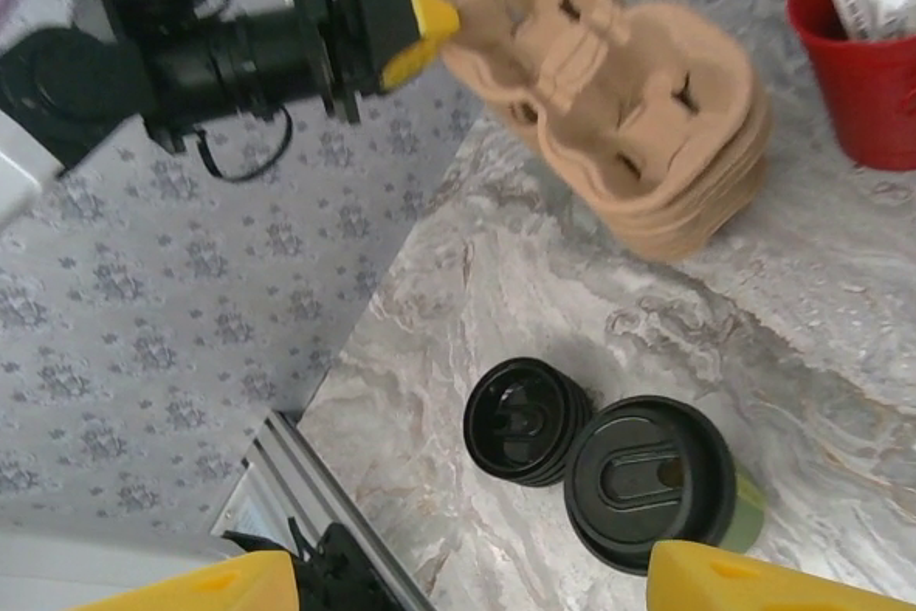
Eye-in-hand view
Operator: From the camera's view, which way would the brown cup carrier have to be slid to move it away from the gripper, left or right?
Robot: right
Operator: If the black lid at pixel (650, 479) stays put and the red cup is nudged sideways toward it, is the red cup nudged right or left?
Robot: left
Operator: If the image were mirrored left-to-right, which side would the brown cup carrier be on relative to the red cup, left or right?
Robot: right
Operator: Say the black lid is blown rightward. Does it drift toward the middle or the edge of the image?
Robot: the edge
